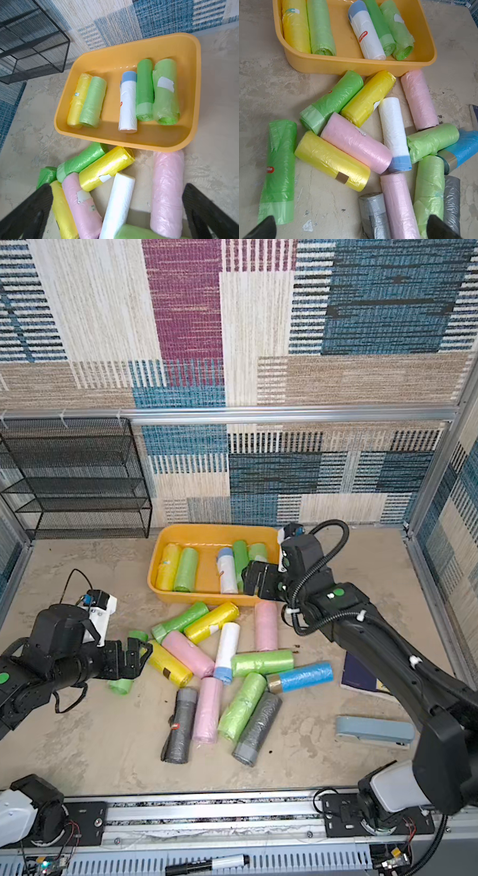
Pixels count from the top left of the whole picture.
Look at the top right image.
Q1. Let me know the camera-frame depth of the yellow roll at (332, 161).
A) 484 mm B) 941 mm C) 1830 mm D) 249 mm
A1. D)

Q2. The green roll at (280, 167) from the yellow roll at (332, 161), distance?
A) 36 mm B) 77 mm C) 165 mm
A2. B)

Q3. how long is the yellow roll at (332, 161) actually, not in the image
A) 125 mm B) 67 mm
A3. A)

